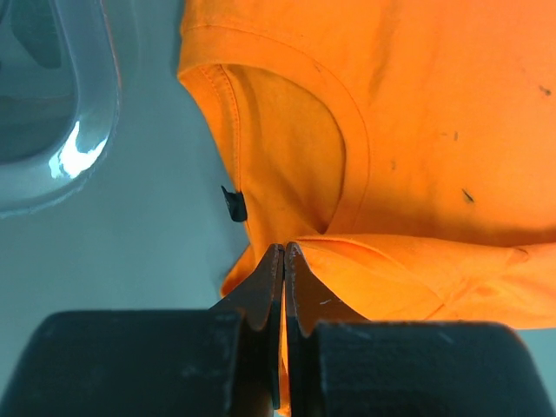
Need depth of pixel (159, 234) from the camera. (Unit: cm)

21.6 cm

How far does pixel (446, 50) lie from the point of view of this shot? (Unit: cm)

19.6 cm

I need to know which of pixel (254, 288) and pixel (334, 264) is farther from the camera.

Pixel (334, 264)

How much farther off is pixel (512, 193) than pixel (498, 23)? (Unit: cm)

4.7 cm

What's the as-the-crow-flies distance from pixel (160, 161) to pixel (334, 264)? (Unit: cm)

12.0 cm

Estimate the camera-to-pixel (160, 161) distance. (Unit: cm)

19.7 cm

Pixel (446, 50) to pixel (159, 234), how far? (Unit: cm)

20.6 cm

